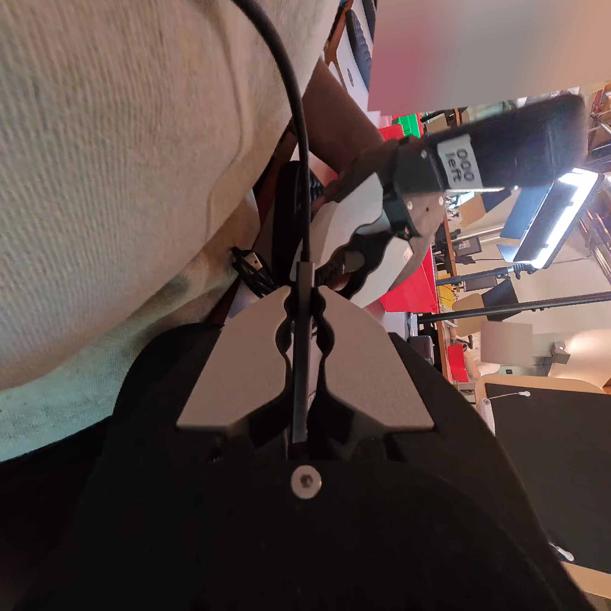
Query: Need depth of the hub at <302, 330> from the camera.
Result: Around 5.1 inches
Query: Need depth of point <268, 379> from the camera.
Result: Around 3.0 inches
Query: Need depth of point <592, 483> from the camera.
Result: Around 17.7 inches
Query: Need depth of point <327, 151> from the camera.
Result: Around 11.0 inches
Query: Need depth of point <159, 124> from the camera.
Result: Around 3.0 inches
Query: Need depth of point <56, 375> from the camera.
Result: Around 4.7 inches
